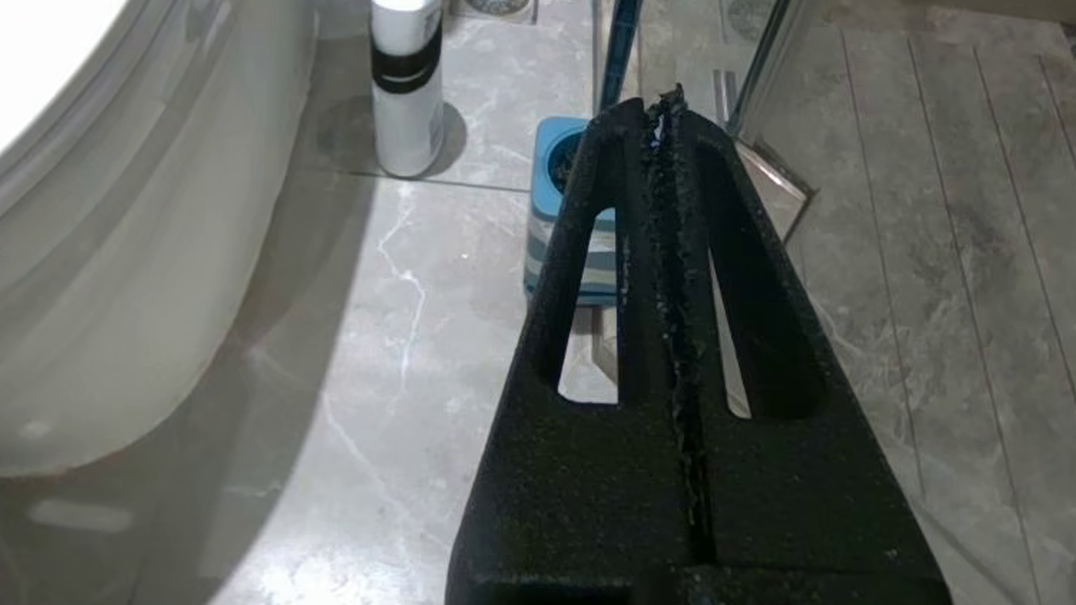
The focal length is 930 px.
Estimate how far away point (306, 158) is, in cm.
90.5
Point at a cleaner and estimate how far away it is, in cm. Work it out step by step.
Position in the image: (407, 53)
Opposite edges: (370, 48), (441, 47)
Apparent size = √((441 - 370)² + (48 - 47)²) = 71 px
Actual size ≈ 6.3 cm
Distance = focal length × actual size / apparent size = 930 × 6.3 / 71 = 82.5 cm
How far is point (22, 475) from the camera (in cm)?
70.9
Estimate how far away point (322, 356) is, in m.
0.795
